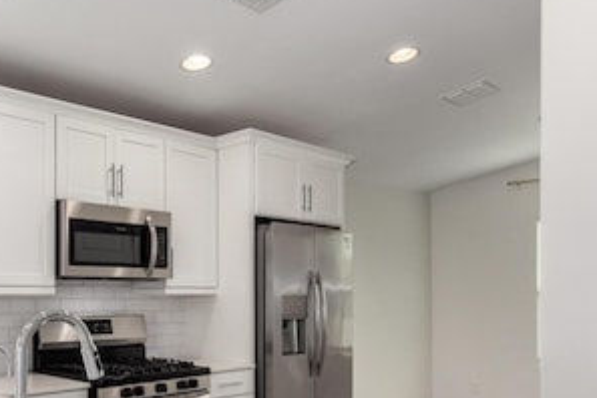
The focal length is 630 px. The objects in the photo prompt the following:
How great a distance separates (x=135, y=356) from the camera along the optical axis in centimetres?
374

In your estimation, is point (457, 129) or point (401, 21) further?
point (457, 129)

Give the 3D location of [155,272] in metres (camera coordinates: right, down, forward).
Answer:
(-0.83, 0.42, 3.59)

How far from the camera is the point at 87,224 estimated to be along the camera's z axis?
10.8ft

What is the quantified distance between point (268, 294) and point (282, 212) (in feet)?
1.92

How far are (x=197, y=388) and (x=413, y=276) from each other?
4.02 meters

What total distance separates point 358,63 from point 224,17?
40.3 inches

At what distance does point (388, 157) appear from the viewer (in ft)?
18.9

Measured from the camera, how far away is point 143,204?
12.0ft

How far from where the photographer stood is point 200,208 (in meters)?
4.05

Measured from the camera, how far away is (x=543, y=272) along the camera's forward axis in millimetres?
2631

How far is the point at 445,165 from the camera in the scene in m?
6.42

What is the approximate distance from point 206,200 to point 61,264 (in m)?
1.19

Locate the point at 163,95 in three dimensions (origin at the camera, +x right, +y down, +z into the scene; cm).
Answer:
(-83, -62, 387)

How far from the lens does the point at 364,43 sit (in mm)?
3658

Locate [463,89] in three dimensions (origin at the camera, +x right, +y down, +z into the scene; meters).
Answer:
(1.05, -0.70, 4.59)

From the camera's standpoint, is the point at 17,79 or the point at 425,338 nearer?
the point at 17,79

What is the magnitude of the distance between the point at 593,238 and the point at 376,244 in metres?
4.01

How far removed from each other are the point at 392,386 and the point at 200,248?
3.36 m

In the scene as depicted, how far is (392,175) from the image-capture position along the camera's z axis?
21.0ft

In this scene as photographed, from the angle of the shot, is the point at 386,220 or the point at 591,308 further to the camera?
the point at 386,220

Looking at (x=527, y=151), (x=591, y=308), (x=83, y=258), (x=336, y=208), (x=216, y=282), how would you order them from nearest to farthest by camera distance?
1. (x=591, y=308)
2. (x=83, y=258)
3. (x=216, y=282)
4. (x=336, y=208)
5. (x=527, y=151)

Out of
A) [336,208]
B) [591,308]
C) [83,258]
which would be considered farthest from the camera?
[336,208]
